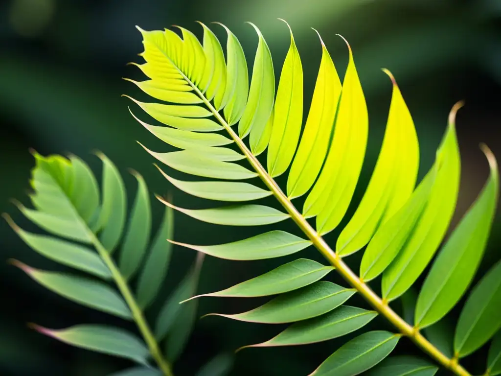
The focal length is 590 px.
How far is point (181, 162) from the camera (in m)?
0.19
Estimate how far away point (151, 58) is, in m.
0.20
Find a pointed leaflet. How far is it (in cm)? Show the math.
Position in the image: (341, 156)
Edge pixels: (324, 233), (351, 48)
Apparent size = √((351 − 324)² + (233 − 48)²) = 187 px
True size ≈ 6.0 cm
Distance from the camera = focal length × true size ÷ apparent size = 590 × 6.0 ÷ 187 = 18.9 cm
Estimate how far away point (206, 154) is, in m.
0.19
